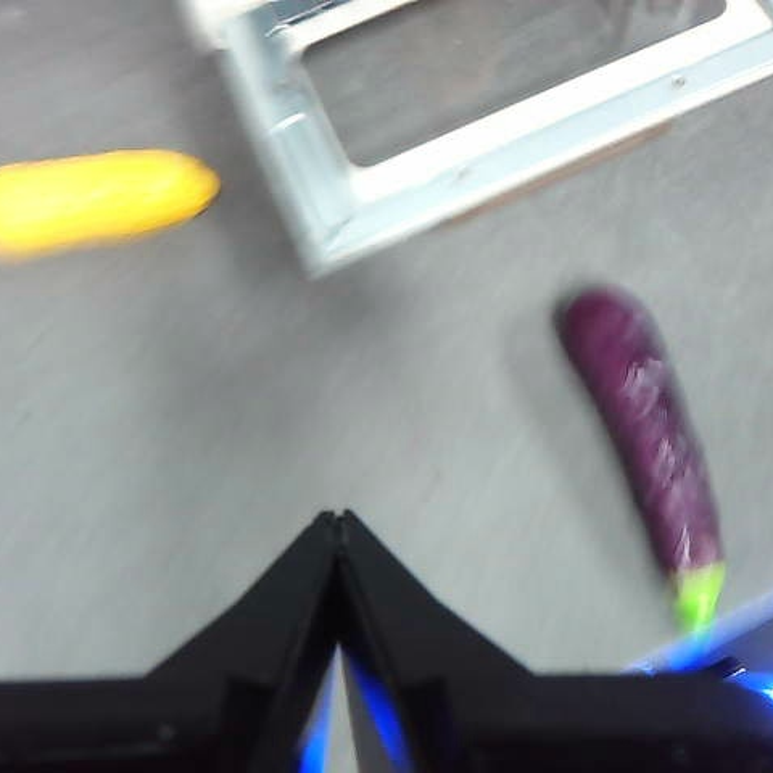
Q1. If this photo were mirrored horizontally, which would appear on the left, the yellow corn cob or the eggplant?
(A) the yellow corn cob
(B) the eggplant
A1. B

Q2. Suppose the image is a map with north at the top. Is the eggplant north of the yellow corn cob?
(A) yes
(B) no
A2. B

Q3. In pixel coordinates with the origin at the top-left and y increasing downward, which has the smaller y value: the eggplant or the yellow corn cob?
(A) the eggplant
(B) the yellow corn cob
A3. B

Q4. If this image were projected onto a thin translucent screen, which side of the yellow corn cob would the eggplant seem to be on, right or left, to someone standing beside the projector?
(A) left
(B) right
A4. B

